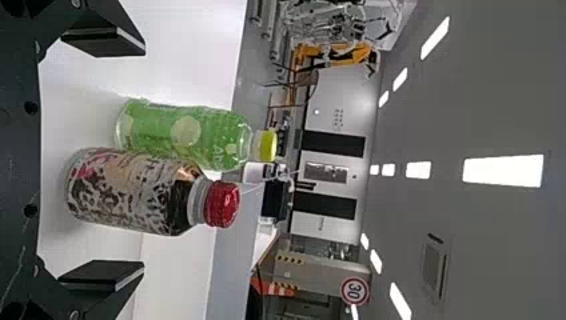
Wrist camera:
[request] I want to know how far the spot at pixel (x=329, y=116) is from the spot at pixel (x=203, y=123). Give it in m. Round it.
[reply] 6.72m
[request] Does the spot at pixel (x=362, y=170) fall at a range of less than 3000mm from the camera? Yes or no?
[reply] no
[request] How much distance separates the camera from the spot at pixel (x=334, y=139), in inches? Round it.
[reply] 269in
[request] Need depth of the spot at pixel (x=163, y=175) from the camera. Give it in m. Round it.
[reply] 0.20m
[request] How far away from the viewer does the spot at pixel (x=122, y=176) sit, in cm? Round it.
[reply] 20cm
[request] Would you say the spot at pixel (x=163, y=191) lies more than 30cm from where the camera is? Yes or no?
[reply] no
